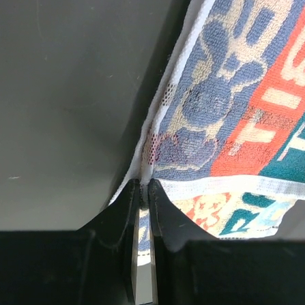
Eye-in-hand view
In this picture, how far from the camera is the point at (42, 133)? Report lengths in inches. 4.7 inches
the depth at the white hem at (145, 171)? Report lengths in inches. 5.8 inches
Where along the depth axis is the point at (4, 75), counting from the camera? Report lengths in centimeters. 9.8 centimeters
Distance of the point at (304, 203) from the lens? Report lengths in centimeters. 34.3 centimeters
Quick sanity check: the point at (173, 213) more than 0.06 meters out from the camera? yes
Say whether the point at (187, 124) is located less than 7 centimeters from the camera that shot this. no
